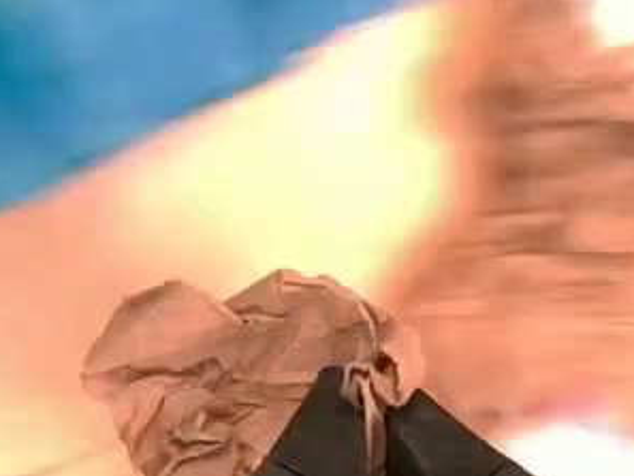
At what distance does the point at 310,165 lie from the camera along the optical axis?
0.152 metres

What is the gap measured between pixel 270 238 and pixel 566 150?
0.083 m

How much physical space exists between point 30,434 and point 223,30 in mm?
88

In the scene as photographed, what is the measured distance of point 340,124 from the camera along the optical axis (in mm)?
154

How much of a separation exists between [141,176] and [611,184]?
124mm

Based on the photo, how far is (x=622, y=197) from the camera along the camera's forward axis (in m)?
0.188

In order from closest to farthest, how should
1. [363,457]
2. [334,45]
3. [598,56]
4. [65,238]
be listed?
[363,457] < [65,238] < [334,45] < [598,56]

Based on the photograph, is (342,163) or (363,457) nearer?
(363,457)

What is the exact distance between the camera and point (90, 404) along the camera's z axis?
13.5 centimetres

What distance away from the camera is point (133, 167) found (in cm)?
13.7

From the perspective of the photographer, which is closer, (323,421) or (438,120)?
(323,421)

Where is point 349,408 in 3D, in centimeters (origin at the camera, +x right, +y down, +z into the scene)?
(0.4, 2.2, 8.7)

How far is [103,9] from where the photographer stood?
0.130m

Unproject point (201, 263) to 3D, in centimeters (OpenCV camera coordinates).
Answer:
(-2.4, 0.5, 14.3)

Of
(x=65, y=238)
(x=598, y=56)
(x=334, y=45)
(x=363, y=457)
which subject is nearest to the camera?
(x=363, y=457)

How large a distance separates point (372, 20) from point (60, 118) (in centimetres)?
7.0

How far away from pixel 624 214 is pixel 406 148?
0.230 ft

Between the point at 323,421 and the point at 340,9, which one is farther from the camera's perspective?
the point at 340,9

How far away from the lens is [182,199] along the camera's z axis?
0.141 m

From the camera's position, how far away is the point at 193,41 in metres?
0.137

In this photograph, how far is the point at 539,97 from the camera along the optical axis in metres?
0.175

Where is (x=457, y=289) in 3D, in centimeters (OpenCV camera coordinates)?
(3.4, 1.3, 17.0)
